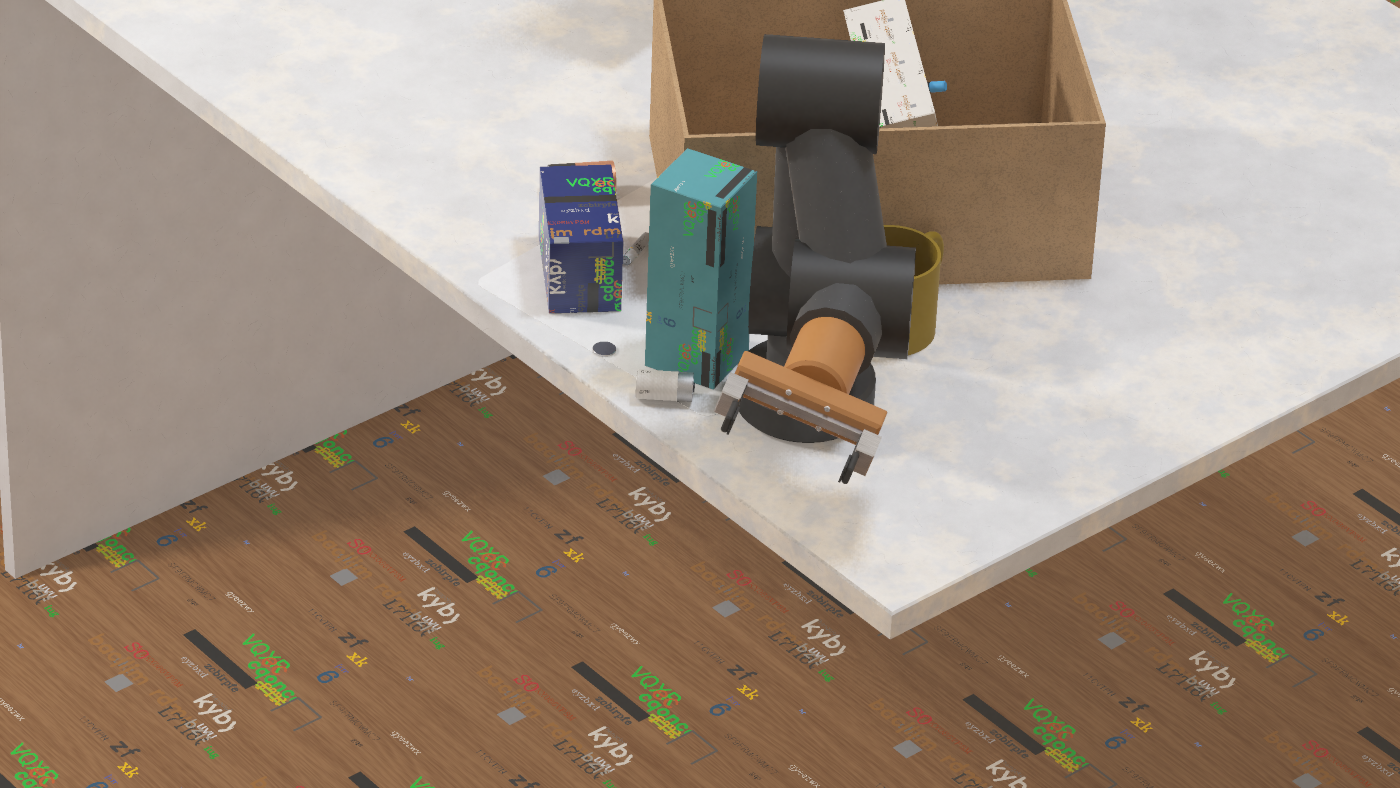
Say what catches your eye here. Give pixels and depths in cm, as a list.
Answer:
- battery [665, 385]: 452.7 cm
- coin [604, 349]: 459.9 cm

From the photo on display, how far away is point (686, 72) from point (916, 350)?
1.326 ft

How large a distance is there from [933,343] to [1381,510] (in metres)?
1.308

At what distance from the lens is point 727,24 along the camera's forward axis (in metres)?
4.813

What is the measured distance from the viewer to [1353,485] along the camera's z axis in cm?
583.4

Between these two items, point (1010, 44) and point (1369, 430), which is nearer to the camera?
point (1010, 44)

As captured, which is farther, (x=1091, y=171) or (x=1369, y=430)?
(x=1369, y=430)

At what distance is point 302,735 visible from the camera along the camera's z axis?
5.422 metres

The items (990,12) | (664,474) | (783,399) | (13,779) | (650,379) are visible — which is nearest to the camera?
(783,399)

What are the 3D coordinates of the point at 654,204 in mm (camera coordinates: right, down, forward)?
(-40, -165, 4478)

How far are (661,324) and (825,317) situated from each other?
32.6 centimetres

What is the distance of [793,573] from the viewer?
567.1cm

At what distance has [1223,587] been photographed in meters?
5.676

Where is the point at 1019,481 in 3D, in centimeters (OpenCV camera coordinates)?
(27.7, 7.6, 446.6)

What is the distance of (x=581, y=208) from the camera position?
15.233ft

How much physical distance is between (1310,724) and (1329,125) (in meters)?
0.825

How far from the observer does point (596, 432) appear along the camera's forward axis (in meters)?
5.868

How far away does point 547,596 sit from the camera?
5.624m
